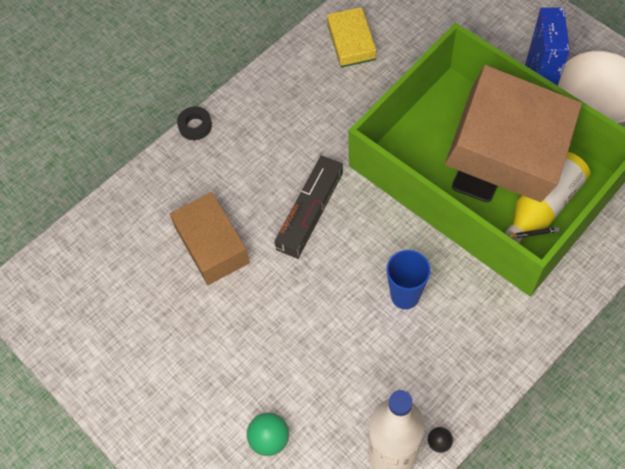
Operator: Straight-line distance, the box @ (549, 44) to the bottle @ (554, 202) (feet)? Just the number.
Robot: 0.9
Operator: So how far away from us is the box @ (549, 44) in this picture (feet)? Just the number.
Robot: 5.0
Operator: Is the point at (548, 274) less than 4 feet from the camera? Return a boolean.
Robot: False
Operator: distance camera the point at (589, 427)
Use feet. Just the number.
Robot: 6.7
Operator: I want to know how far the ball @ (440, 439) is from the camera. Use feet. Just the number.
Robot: 4.6
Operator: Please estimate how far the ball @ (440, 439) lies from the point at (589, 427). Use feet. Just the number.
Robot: 2.6
